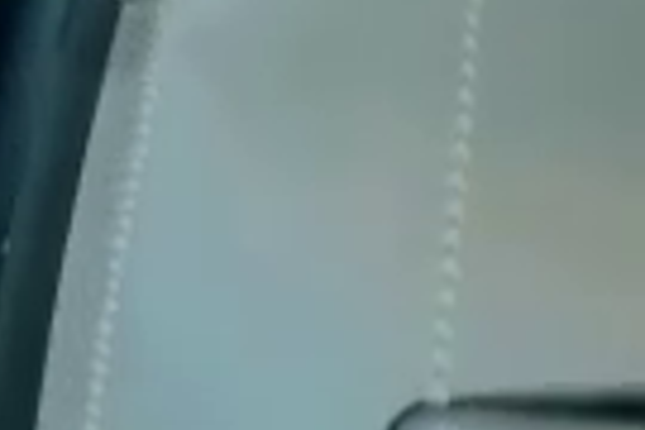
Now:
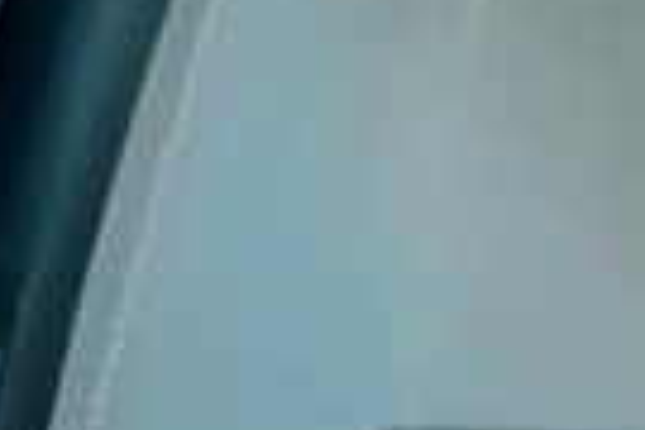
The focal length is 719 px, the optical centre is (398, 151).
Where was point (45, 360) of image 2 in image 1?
[34, 305]
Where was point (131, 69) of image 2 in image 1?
out of view
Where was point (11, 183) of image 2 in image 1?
out of view
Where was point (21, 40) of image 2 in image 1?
out of view
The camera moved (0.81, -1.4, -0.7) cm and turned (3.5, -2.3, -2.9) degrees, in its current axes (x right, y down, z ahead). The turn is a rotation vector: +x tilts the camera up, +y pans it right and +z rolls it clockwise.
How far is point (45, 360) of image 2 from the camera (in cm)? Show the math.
Same point in image 1: (34, 305)
Lens distortion: too large to triangulate
Depth ≈ 23.5 cm
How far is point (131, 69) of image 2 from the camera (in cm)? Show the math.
Same point in image 1: out of view, so can't triangulate
Depth ≈ 26.8 cm
